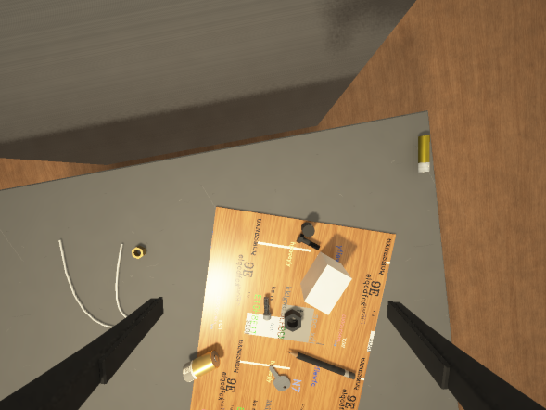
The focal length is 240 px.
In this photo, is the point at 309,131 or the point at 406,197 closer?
the point at 406,197

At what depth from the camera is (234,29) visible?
0.339 meters

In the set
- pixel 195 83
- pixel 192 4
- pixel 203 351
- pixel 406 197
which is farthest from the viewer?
pixel 195 83

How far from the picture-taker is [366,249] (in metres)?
0.365

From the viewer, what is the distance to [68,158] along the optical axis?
94.2cm

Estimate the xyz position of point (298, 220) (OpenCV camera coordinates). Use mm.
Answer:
(38, 23, 362)

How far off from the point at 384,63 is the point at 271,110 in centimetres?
75.7

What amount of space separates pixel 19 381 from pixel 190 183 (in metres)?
0.435

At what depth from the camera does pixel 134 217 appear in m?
0.370

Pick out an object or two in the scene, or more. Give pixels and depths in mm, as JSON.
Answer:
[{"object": "nut", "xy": [294, 325], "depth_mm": 373}, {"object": "block", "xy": [324, 283], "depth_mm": 315}, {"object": "pen", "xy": [323, 365], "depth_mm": 379}, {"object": "bolt", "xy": [307, 241], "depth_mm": 355}, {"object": "battery", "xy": [424, 153], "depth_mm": 337}]

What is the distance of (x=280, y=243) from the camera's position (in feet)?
1.203

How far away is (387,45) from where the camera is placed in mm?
1153

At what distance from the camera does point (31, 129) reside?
1.904ft

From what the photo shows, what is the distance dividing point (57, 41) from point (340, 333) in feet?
1.806

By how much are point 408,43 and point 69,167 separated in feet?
5.792

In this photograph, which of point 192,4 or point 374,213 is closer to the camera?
point 192,4

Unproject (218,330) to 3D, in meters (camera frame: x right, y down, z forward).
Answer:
(-0.085, 0.198, 0.385)

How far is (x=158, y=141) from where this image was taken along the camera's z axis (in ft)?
3.053
